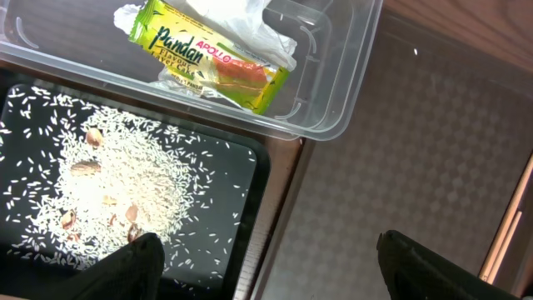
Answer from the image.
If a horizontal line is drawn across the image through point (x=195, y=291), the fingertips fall above it.
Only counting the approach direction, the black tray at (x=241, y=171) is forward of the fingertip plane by 0.179 m.
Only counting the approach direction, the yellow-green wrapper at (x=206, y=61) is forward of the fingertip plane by 0.186 m.
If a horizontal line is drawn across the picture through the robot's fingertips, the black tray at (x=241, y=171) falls above it.
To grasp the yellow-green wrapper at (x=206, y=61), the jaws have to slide left.
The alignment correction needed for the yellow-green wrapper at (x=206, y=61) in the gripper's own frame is 0.057 m to the left and 0.037 m up.
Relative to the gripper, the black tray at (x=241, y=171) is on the left.
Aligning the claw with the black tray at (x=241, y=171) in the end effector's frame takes 0.028 m to the left and 0.075 m down.
